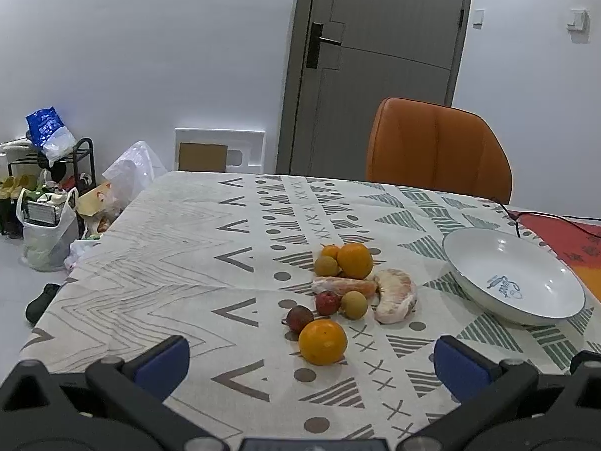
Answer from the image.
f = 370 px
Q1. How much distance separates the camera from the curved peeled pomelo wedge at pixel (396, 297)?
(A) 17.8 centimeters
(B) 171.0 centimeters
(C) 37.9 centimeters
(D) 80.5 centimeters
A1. (C) 37.9 centimeters

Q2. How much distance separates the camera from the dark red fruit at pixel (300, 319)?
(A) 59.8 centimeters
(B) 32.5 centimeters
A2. (B) 32.5 centimeters

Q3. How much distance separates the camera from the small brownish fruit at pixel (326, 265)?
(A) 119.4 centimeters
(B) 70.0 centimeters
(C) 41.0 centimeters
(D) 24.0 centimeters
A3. (C) 41.0 centimeters

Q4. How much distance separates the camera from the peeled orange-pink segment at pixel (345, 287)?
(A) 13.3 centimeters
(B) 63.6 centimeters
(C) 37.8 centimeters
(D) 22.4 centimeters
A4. (C) 37.8 centimeters

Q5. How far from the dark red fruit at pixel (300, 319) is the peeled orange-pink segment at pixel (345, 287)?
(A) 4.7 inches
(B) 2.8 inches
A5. (B) 2.8 inches

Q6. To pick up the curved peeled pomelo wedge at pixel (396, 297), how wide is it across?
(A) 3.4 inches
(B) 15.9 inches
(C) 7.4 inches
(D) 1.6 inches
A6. (D) 1.6 inches

